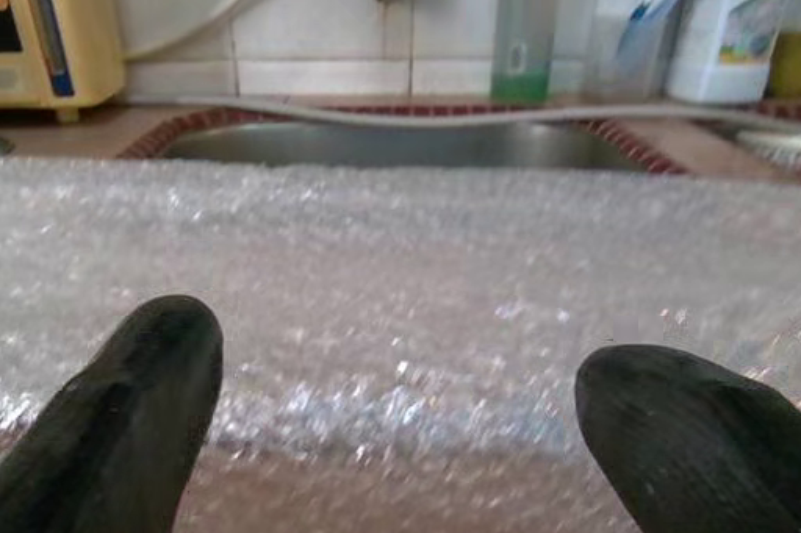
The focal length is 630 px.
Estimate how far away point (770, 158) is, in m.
0.534
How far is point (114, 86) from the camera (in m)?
0.596
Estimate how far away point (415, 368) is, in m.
0.194
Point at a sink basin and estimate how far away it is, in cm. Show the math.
Pixel: (521, 144)
Opposite edges: (173, 140), (615, 148)
Apparent span = sqrt((615 - 173)**2 + (148 - 140)**2) = 442 px
Real span ~ 39.8 cm
Distance = focal length * real span / apparent span = 630 * 39.8 / 442 = 56.7 cm
